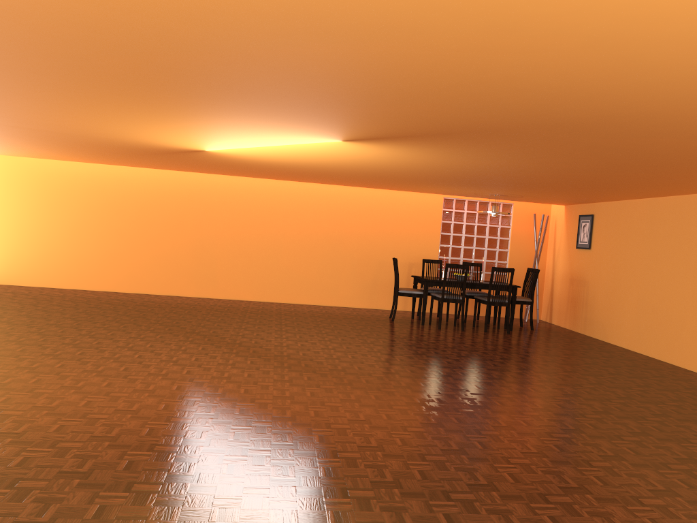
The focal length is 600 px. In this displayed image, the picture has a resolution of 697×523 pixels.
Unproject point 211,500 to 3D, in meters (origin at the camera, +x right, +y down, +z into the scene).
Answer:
(-0.51, 0.90, 2.26)

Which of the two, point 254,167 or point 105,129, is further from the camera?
point 254,167

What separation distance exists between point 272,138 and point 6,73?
1.87m

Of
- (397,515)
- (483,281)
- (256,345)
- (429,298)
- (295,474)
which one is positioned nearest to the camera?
(397,515)

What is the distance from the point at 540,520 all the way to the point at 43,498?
72.7 inches

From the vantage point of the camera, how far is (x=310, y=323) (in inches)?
271

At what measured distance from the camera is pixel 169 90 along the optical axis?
317 centimetres

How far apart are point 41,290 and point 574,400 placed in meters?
6.76

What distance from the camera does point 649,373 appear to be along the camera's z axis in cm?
551

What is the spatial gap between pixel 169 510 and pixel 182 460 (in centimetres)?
48

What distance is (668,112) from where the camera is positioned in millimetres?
2791

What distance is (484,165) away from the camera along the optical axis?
5115 millimetres

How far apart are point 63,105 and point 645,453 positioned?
3.99 m

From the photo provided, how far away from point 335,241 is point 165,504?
665 centimetres

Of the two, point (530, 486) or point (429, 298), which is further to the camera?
point (429, 298)

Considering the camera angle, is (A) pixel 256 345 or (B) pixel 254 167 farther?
(B) pixel 254 167

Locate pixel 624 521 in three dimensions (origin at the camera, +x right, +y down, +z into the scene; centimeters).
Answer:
(108, 102, 237)

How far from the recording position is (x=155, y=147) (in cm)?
565

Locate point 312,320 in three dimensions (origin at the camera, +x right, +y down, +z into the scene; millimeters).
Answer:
(-433, 700, 7176)

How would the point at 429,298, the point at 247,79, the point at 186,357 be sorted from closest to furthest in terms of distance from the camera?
1. the point at 247,79
2. the point at 186,357
3. the point at 429,298

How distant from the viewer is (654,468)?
3003 mm

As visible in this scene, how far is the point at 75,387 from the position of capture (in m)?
3.60

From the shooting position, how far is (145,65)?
2.70 metres
